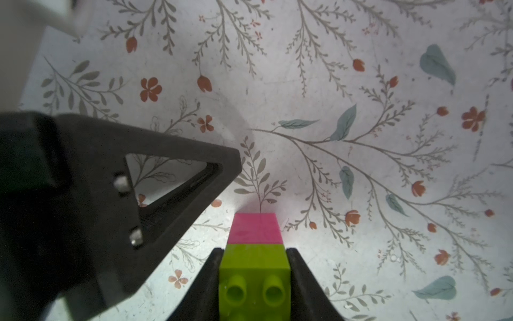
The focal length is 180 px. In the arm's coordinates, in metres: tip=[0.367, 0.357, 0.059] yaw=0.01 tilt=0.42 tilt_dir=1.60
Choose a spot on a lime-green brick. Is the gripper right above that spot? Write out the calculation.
Lime-green brick: pixel (254, 266)
Spot straight below the gripper: (255, 259)
Offset right in the image ≈ -0.001 m
Offset up in the image ≈ 0.007 m (measured in the arm's xy plane; from this camera angle, the point appears below the landing spot)
Image right, in the arm's axes = (cos(yaw), sin(yaw)) = (cos(0.01), sin(0.01)) = (1.000, 0.010)
Image up, in the arm's axes = (-sin(yaw), cos(yaw)) = (-0.010, 1.000)
Move = offset right × image right + offset up × image up = -0.001 × (1.000, 0.010) + 0.007 × (-0.010, 1.000) = (-0.001, 0.007) m
Target = tip + move = (0.367, 0.357) + (-0.001, 0.007) = (0.366, 0.364) m
Length of the move = √((-0.001)² + 0.007²) = 0.007 m
Lined up (within 0.02 m)? 0.007 < 0.02, so yes
